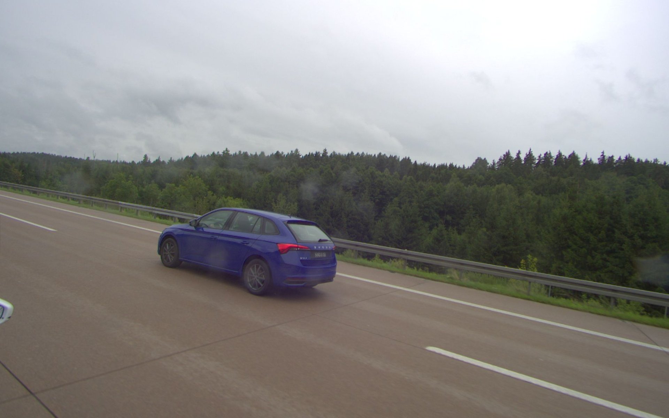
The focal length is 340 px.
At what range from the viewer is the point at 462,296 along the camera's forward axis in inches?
344

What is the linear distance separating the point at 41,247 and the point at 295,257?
6369mm

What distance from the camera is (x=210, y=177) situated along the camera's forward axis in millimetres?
79146

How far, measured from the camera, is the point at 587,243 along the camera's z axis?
38.3 meters

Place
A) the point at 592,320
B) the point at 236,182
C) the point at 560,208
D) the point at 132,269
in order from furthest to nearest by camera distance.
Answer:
the point at 236,182 > the point at 560,208 > the point at 592,320 > the point at 132,269

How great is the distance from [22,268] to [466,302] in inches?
342

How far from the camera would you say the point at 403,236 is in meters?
58.1

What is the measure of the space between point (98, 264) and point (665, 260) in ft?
152

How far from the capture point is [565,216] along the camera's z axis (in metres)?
40.6

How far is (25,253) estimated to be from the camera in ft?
22.8

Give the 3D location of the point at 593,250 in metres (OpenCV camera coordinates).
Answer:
(28.13, 3.40, 37.54)

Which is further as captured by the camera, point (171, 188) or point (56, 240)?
point (171, 188)

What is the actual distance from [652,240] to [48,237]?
44.9 m

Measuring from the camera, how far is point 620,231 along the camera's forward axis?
3552 centimetres

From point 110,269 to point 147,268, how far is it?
26.2 inches

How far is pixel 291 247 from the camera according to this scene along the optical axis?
226 inches

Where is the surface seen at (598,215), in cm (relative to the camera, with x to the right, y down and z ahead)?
(2836, -31, 3720)

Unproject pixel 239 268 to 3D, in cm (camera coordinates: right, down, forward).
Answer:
(-176, 88, 630)

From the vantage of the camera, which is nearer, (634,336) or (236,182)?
(634,336)

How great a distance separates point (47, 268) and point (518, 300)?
10.8 m

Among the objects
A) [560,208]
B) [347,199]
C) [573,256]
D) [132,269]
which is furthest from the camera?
[347,199]

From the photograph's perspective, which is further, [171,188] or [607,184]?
[171,188]

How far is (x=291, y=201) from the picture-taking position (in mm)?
60967
